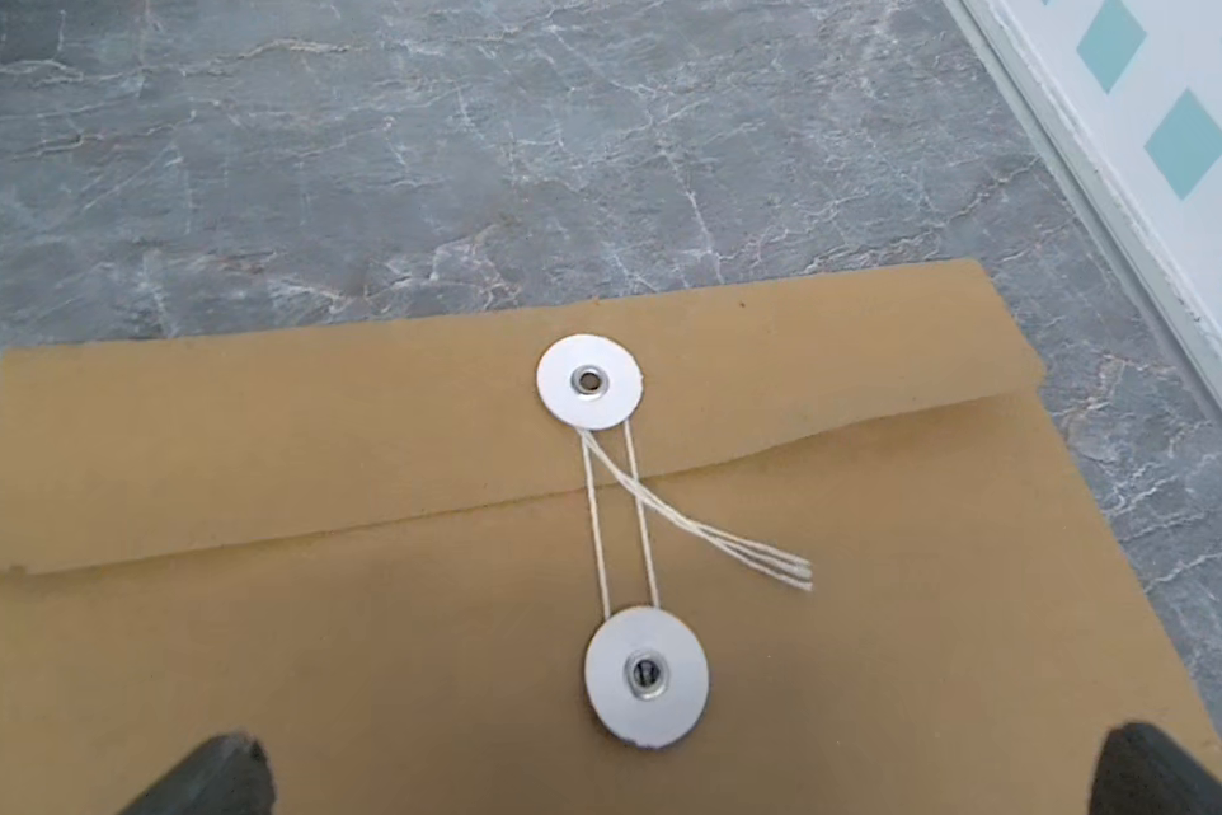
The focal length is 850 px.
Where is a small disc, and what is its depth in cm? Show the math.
Location: (649, 682)
Endpoints: (592, 704), (701, 650)
Size in pixels = √((701 − 592)² + (704 − 650)²) = 122 px
Real size ≈ 2.4 cm
Distance = focal length × real size / size in pixels = 850 × 2.4 / 122 = 16.7 cm
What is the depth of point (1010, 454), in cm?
22.0
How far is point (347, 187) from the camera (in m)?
0.228
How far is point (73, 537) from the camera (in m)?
0.161
